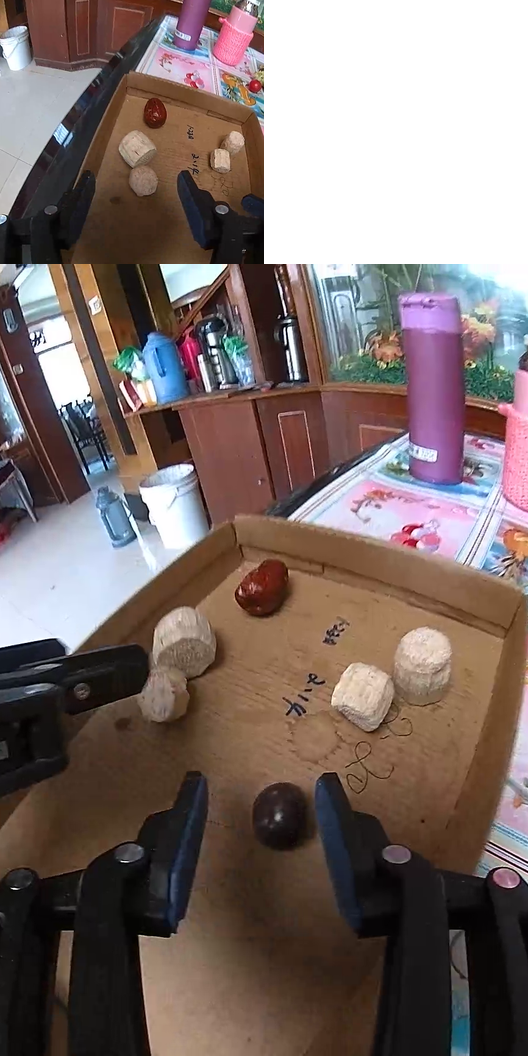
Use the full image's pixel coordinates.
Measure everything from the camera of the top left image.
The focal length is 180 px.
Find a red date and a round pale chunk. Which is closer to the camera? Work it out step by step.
Red date: at (155, 112), depth ≈ 21.8 cm
Round pale chunk: at (143, 180), depth ≈ 16.2 cm
Comparison: 16.2 < 21.8
Closer: round pale chunk
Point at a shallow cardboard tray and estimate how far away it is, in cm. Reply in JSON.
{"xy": [251, 134], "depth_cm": 22.9}
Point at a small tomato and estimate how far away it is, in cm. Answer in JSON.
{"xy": [254, 85], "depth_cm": 32.5}
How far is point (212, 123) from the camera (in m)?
0.251
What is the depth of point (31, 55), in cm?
148.3
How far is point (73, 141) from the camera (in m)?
0.209
